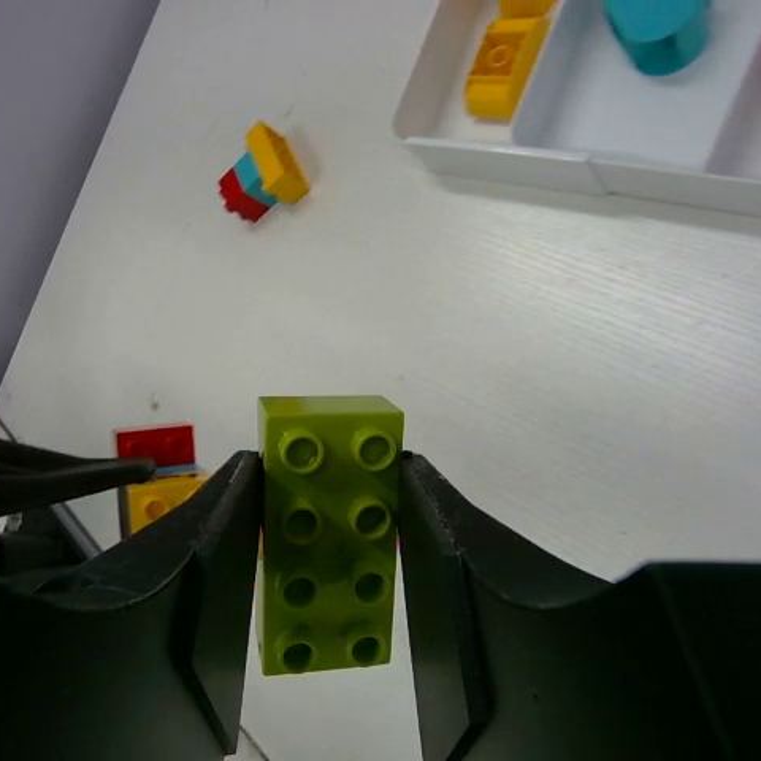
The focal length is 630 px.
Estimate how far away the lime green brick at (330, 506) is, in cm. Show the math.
Physical size ~ 6.3 cm
Edge pixels: (329, 668), (331, 397)
Size in the image = sqrt((331 - 329)**2 + (668 - 397)**2) = 271 px
Distance from the camera = focal length * physical size / size in the image = 630 * 6.3 / 271 = 14.6 cm
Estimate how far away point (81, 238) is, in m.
0.689
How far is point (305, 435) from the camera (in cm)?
13.0
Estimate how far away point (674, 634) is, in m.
0.032
